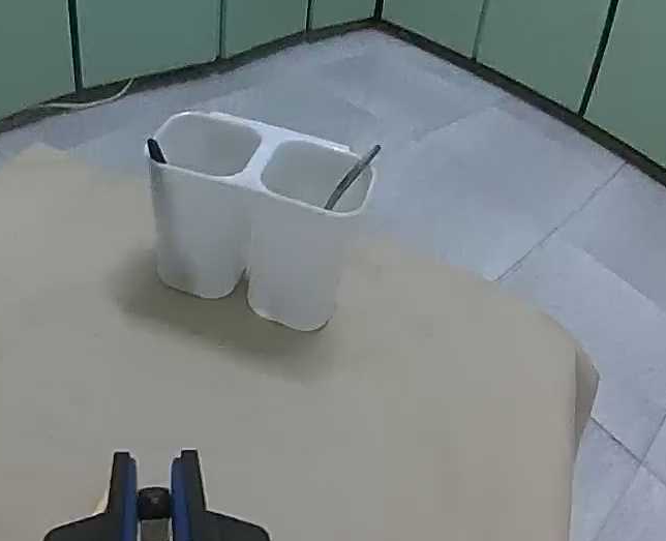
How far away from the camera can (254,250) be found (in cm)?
44.2

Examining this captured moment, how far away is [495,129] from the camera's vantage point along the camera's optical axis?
6.623 ft

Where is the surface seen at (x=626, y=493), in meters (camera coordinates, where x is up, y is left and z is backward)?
(-0.389, -0.573, -1.050)

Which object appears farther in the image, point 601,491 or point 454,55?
point 454,55

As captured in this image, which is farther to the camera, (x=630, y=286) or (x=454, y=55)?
(x=454, y=55)

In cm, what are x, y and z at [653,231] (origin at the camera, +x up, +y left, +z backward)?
(12.7, -98.8, -175.7)

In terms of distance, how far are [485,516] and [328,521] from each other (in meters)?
0.110

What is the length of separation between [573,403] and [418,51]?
2.193 m

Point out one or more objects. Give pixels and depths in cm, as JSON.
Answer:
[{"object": "thin black chopstick", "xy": [153, 504], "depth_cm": 11.1}, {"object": "white two-compartment utensil holder", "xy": [256, 224], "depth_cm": 42.1}, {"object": "beige table", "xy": [412, 431], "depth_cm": 43.6}]

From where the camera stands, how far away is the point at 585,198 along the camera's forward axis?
180.0 centimetres

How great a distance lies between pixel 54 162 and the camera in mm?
598

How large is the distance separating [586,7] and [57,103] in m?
1.741

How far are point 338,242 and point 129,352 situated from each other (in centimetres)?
16.8

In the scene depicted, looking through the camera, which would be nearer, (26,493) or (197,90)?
(26,493)

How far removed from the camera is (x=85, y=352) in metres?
0.427

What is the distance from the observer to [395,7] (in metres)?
2.460

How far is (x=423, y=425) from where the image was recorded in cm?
44.1

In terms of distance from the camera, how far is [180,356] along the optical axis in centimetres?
44.3
